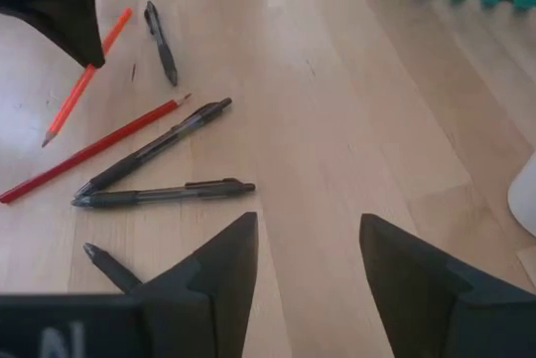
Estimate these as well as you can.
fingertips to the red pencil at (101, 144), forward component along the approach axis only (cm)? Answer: 16.5 cm
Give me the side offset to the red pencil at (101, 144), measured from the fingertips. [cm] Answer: left by 16.4 cm
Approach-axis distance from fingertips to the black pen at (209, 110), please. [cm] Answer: 17.1 cm
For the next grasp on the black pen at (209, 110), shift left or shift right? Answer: left
